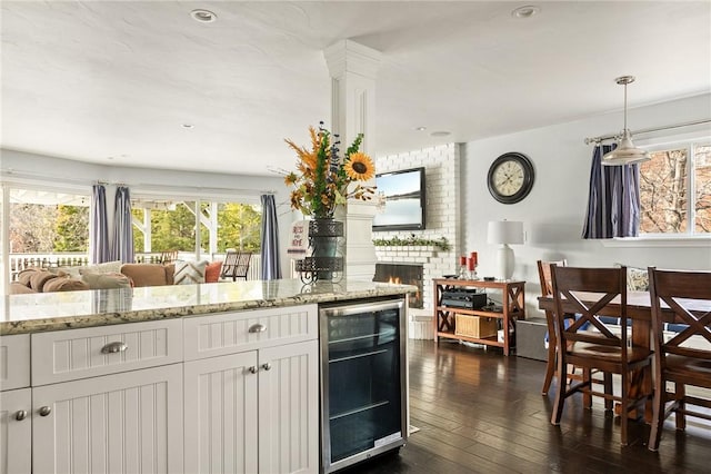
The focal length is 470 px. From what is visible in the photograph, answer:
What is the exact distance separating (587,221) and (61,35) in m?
4.69

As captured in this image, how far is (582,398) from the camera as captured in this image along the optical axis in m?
3.45

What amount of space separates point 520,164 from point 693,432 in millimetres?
3383

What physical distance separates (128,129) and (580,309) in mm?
4968

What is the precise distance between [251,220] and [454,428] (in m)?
7.34

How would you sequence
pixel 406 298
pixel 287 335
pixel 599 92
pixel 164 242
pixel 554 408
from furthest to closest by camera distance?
pixel 164 242 > pixel 599 92 > pixel 554 408 > pixel 406 298 > pixel 287 335

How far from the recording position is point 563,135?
5.16 metres

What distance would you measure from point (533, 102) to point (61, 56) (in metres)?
3.87

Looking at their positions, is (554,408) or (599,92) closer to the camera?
(554,408)

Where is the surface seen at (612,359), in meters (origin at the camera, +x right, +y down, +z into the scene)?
(1.50, 0.72, 2.75)

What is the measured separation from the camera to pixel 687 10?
266 cm

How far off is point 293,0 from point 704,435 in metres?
3.39

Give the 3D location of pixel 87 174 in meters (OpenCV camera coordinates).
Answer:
(-4.33, -1.01, 7.61)

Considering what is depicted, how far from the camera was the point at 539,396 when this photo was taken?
3488 mm

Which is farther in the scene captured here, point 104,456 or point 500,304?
point 500,304

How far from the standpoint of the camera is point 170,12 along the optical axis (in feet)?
8.63

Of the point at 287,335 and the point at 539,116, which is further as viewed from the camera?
the point at 539,116

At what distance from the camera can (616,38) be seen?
9.86ft

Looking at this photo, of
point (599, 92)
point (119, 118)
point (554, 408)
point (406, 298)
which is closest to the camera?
point (406, 298)

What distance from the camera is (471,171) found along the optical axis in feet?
20.0

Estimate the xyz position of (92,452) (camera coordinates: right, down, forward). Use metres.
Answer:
(-0.86, 0.71, 1.55)

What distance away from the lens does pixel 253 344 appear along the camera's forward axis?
1.93 metres

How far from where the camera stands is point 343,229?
286cm
